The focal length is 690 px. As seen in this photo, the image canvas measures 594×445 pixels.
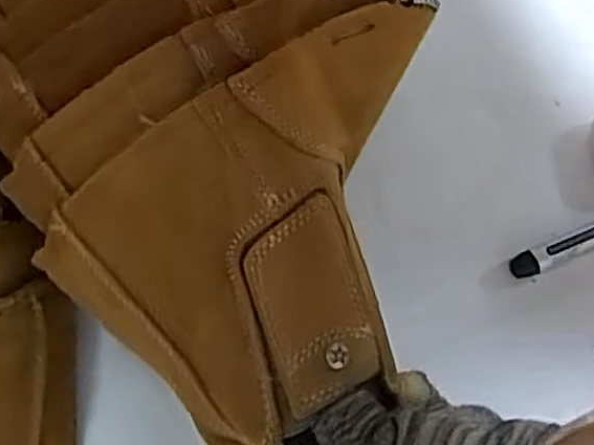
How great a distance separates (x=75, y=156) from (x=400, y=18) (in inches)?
5.85

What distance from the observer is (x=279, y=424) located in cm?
26.4

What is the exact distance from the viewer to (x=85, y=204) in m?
0.269

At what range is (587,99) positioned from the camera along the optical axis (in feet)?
1.349

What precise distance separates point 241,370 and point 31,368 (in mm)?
121

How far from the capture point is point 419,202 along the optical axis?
416 mm

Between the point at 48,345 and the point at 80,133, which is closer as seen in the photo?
the point at 80,133

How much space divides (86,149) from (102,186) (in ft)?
0.056

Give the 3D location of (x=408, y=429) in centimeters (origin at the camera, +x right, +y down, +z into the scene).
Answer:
(3.8, 6.8, 24.2)

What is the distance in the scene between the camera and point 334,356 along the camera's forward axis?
25.7cm

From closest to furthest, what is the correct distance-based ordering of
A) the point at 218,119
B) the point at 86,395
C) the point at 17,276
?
1. the point at 218,119
2. the point at 17,276
3. the point at 86,395

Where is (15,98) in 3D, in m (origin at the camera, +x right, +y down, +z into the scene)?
(-0.111, -0.051, 0.282)

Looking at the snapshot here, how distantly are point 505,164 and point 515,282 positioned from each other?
71 millimetres

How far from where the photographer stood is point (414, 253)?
411 millimetres

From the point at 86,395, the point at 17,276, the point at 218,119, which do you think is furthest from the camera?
the point at 86,395

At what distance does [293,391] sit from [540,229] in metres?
0.208

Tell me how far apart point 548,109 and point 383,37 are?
174 millimetres

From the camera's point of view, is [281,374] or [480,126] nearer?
[281,374]

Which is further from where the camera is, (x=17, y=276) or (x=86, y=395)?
(x=86, y=395)

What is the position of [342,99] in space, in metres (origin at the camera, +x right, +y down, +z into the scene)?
(0.020, -0.053, 0.289)

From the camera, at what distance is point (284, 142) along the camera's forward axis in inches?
10.33

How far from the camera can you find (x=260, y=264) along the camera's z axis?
26.4 centimetres

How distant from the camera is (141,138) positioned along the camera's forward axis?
25.7 cm
